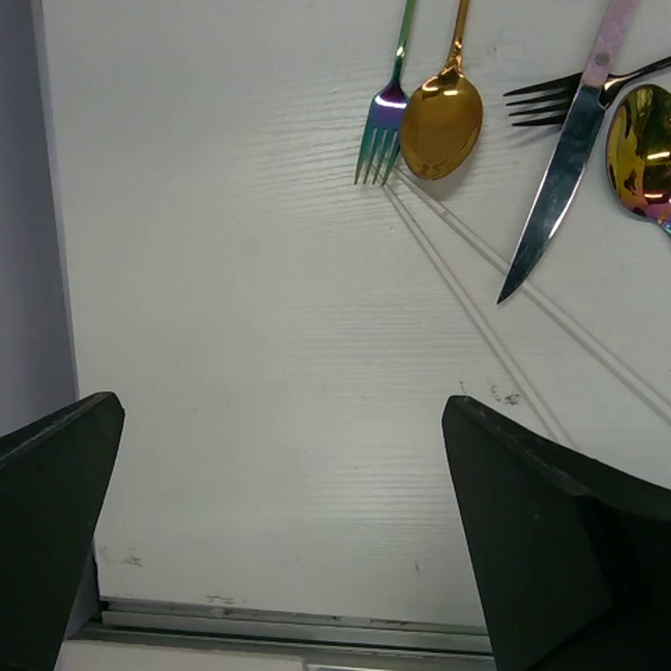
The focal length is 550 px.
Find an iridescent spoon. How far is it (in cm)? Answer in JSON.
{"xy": [650, 146], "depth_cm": 25.7}
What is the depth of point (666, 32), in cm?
27.3
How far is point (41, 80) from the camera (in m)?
0.380
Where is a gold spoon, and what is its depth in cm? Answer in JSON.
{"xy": [442, 118], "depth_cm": 28.7}
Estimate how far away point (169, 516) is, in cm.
37.4
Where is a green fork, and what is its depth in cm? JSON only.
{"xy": [380, 143], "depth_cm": 31.3}
